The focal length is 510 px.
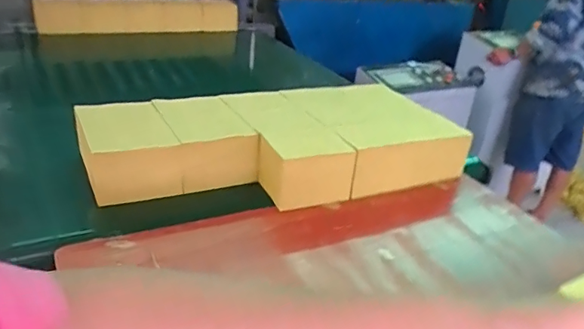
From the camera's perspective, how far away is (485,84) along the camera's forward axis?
2415mm

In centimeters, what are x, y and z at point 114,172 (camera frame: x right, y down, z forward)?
(-31.9, 1.4, 91.3)

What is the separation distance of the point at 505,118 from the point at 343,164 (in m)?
1.68

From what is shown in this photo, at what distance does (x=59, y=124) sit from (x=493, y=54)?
194.1cm

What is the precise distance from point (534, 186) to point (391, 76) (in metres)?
0.94

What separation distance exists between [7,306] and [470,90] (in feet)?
7.90

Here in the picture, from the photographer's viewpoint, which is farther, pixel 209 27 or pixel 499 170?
pixel 499 170

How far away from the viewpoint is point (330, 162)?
3.274 feet

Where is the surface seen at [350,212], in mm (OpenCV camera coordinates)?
(116, 95, 1006)

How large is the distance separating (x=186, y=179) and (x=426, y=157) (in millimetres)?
490

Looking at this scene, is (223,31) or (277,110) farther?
(223,31)

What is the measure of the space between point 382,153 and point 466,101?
1.58 meters

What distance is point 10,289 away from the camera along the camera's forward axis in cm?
26.6

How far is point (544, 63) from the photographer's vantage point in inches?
89.63

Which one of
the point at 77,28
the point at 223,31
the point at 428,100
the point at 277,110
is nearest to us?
the point at 277,110

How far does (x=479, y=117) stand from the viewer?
2.46 metres

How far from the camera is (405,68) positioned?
2329 millimetres

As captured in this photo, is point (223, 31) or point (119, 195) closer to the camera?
point (119, 195)

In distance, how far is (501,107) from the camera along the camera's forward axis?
2.44 metres

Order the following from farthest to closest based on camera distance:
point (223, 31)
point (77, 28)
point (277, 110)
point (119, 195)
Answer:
point (223, 31)
point (77, 28)
point (277, 110)
point (119, 195)

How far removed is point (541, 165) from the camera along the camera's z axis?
248.0 centimetres

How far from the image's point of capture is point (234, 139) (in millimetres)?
979

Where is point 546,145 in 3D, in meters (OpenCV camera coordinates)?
(1.210, -0.091, 2.419)
